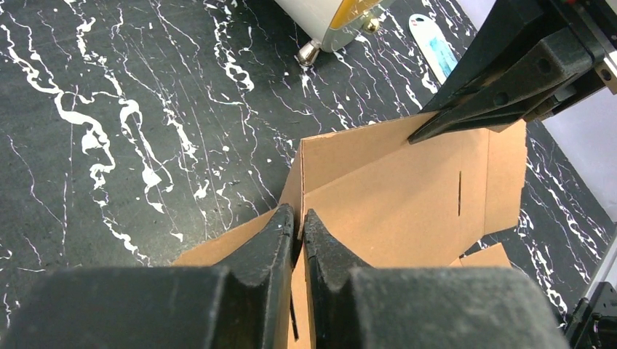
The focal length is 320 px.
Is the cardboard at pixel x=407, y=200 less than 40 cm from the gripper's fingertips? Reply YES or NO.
YES
